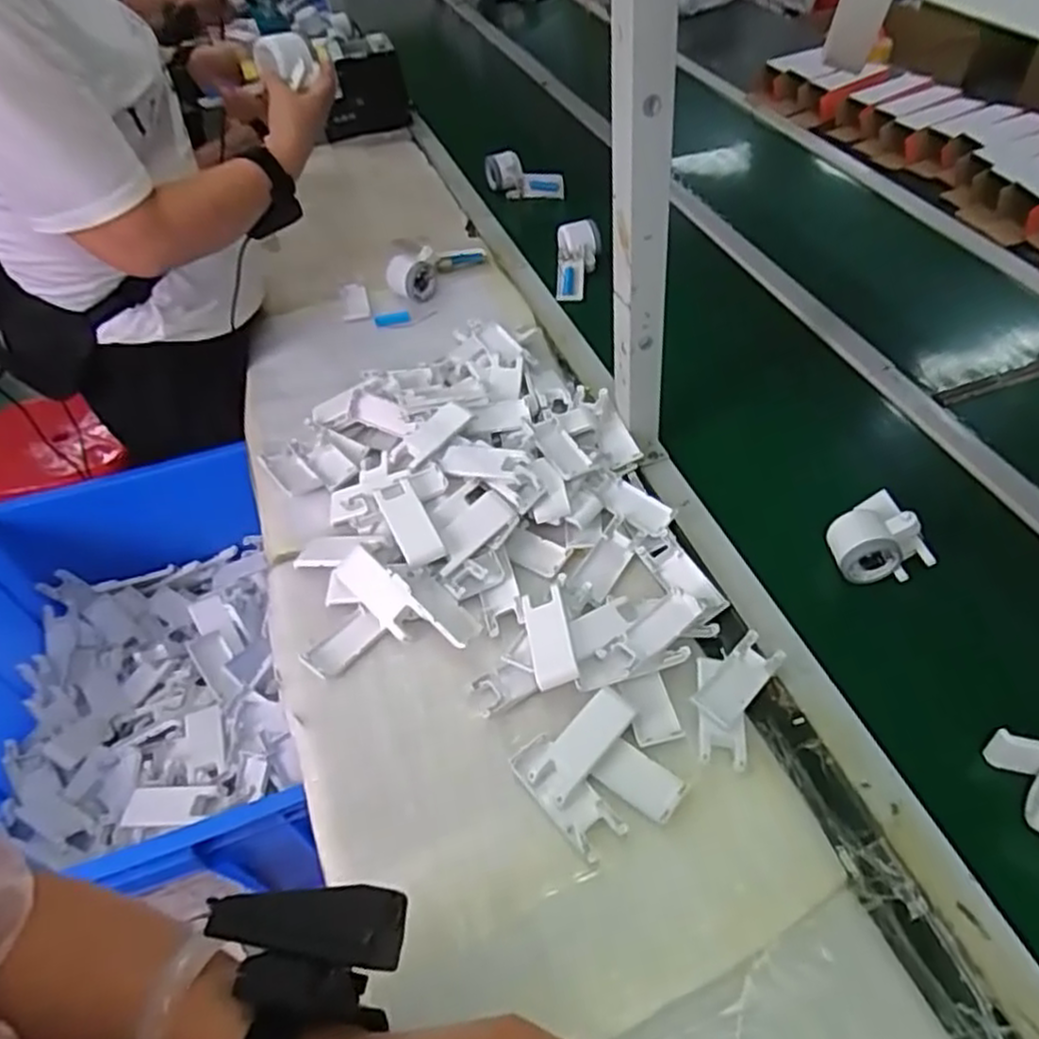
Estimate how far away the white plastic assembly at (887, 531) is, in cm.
72.0
